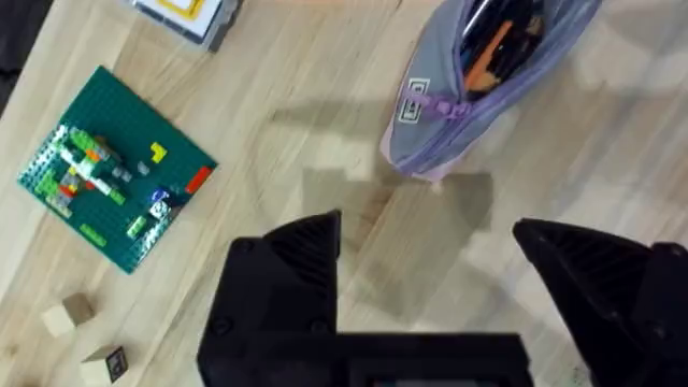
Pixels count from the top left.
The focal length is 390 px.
(1) What is the depth value of the surface at <389, 181> in m?
Solution: 0.40 m
(2) What's the camera depth reading for the surface at <323, 350> in m?
Solution: 0.11 m
(3) Looking at this photo, would you say the surface at <456, 340> is nearer to the camera than the surface at <470, 329>? Return a boolean.
Solution: True
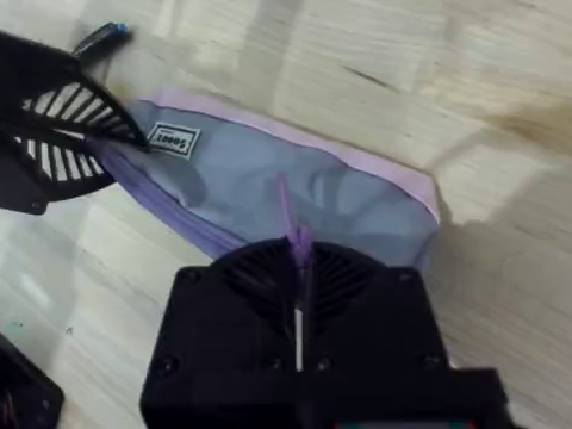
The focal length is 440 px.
(4) What is the depth value of the surface at <37, 37> in m?
Solution: 0.39 m
(5) What's the camera depth reading for the surface at <319, 44> in m?
Solution: 0.28 m
(6) Looking at this photo, would you say the surface at <84, 371> is nearer to the camera than the surface at <181, 57>? Return a boolean.
Solution: False
